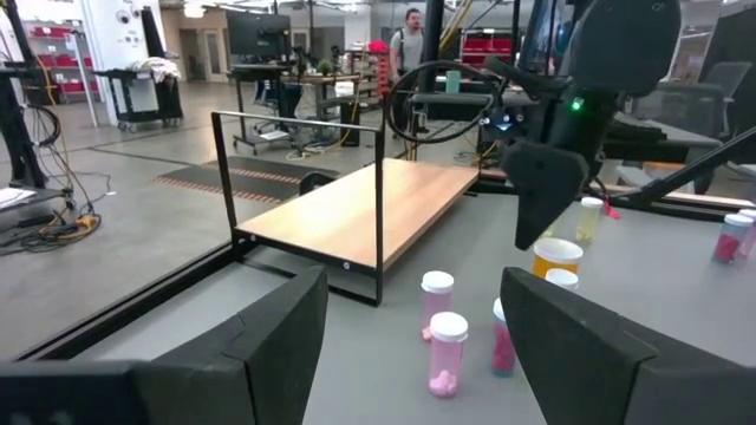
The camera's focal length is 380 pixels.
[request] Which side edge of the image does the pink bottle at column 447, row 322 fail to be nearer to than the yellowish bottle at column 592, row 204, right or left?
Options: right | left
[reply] right
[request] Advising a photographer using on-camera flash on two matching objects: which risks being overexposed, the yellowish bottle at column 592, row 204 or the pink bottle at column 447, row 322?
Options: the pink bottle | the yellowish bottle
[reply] the pink bottle
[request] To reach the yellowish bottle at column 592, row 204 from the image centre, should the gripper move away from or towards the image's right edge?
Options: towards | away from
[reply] towards
